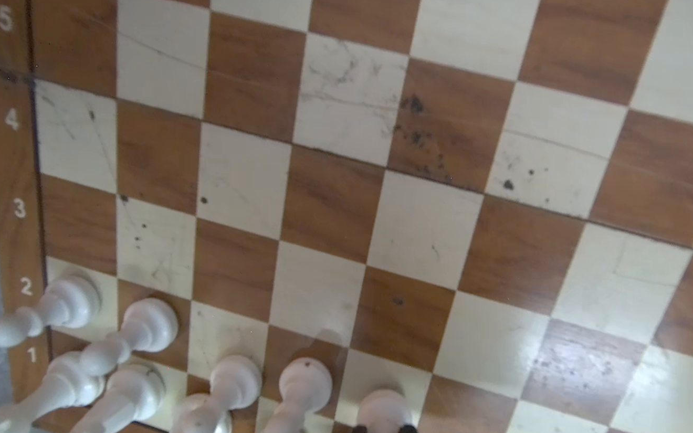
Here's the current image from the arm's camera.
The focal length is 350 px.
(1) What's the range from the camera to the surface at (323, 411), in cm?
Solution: 11.0 cm.
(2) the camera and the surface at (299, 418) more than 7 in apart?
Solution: No.
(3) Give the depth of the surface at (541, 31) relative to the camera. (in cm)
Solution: 7.7 cm.
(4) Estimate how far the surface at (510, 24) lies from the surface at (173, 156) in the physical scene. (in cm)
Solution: 9.2 cm.
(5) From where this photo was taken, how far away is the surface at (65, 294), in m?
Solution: 0.117 m.
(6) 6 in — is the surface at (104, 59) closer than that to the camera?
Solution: Yes.
